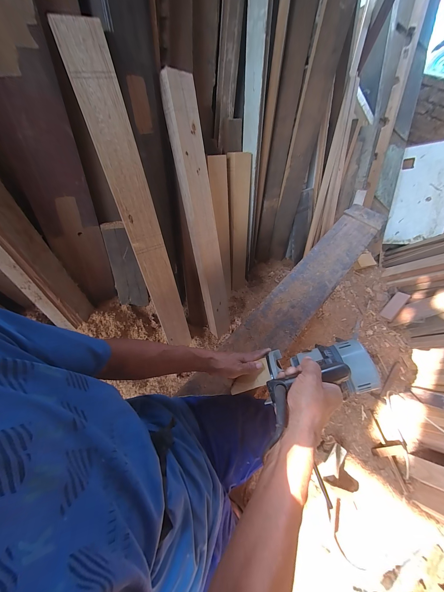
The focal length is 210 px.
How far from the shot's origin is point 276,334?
75.7cm

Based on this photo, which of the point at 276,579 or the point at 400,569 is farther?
the point at 400,569

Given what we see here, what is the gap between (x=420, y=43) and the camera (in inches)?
45.63

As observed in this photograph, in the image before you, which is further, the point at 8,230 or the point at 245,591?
the point at 8,230

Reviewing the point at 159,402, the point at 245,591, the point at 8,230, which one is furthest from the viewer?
the point at 8,230

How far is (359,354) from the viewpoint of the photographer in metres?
0.452

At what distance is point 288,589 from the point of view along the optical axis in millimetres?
223

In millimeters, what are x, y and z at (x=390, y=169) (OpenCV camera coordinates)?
(1157, -874, 1470)

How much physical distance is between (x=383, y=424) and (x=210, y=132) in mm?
1765

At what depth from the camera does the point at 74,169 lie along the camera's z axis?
0.603 metres

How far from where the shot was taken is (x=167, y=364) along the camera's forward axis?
0.459 metres

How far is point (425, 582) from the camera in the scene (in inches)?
35.19

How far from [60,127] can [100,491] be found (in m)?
0.765

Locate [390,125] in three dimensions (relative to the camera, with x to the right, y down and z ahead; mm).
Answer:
(1045, -1065, 1323)

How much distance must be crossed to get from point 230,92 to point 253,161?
27.5 centimetres

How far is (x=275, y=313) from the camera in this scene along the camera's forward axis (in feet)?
2.636

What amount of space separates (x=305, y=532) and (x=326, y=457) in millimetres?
308

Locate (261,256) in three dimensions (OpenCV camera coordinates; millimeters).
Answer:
(271, -276, 1479)

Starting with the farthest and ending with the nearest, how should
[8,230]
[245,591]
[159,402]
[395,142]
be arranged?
1. [395,142]
2. [8,230]
3. [159,402]
4. [245,591]

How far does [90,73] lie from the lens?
18.58 inches

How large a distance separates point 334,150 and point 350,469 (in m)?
1.742

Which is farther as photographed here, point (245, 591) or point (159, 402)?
point (159, 402)

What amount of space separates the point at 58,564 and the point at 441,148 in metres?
2.253
